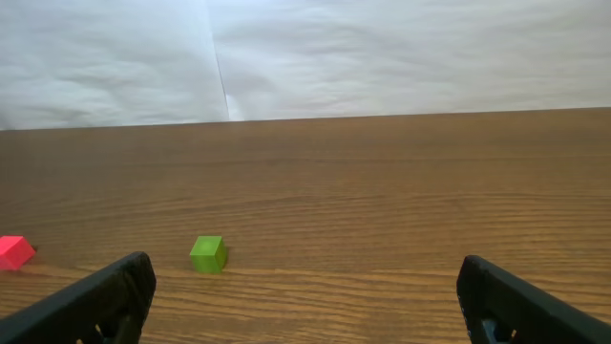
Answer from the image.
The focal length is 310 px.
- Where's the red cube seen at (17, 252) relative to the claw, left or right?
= left
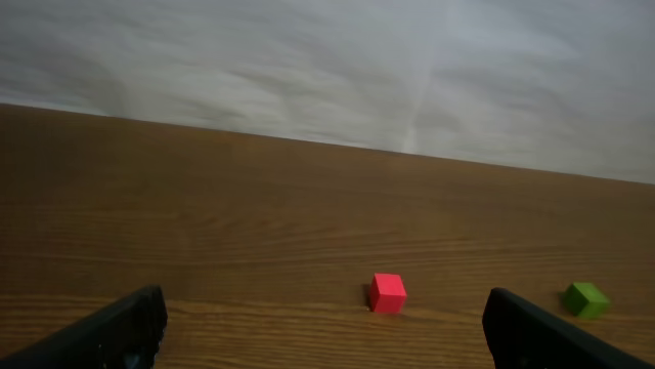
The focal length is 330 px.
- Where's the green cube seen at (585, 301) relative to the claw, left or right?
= right
